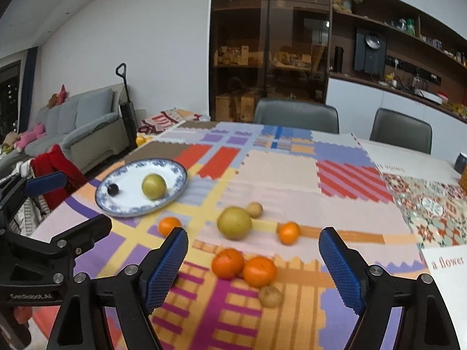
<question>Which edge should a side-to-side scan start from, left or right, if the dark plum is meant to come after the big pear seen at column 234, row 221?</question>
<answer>Right.</answer>
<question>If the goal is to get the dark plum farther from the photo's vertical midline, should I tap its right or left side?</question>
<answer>Right.</answer>
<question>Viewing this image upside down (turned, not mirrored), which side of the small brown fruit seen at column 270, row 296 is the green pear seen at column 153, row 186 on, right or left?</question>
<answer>Right.</answer>
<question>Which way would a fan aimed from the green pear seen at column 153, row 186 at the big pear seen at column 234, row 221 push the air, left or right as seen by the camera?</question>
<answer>Right.</answer>
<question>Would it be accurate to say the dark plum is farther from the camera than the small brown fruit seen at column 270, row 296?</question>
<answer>Yes.</answer>
